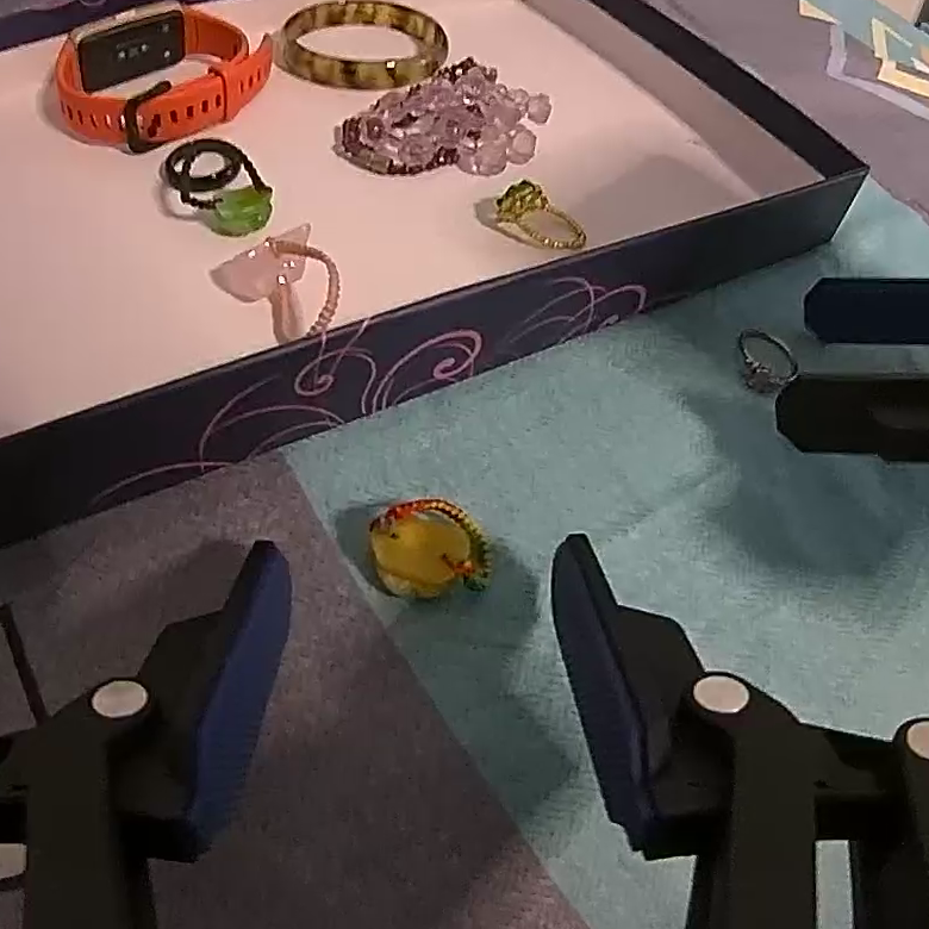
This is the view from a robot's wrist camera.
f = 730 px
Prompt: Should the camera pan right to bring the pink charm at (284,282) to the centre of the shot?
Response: No.

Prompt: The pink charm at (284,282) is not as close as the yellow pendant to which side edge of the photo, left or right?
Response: Right.

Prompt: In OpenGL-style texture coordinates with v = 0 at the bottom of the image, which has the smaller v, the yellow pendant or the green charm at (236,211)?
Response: The yellow pendant.

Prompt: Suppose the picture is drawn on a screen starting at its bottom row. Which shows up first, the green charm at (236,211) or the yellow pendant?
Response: The yellow pendant.

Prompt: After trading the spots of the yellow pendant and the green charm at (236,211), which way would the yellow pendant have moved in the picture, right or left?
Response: Left.

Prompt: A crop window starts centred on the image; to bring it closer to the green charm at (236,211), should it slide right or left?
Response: Left.

